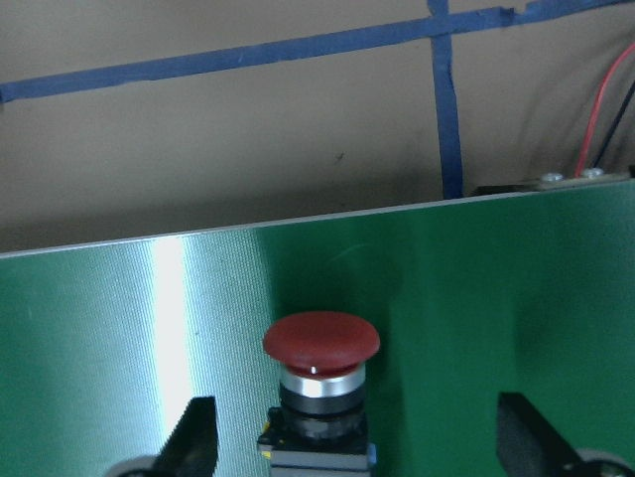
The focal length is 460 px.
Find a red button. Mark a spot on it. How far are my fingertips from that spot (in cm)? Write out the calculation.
Where the fingertips would meet: pixel (353, 404), depth ≈ 16.0 cm
Red button: pixel (322, 343), depth ≈ 15.5 cm
Ahead = object depth − fingertip depth = 15.5 − 16.0 = -0.5 cm
Right of the fingertips ≈ -1.1 cm
Down from the fingertips ≈ -2.3 cm
Total distance = √(ahead² + right² + down²) = √((-0.5)² + (-1.1)² + (-2.3)²) = 2.6 cm
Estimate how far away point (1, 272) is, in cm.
18.5
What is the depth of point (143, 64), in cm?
24.2
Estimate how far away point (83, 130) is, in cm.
24.8
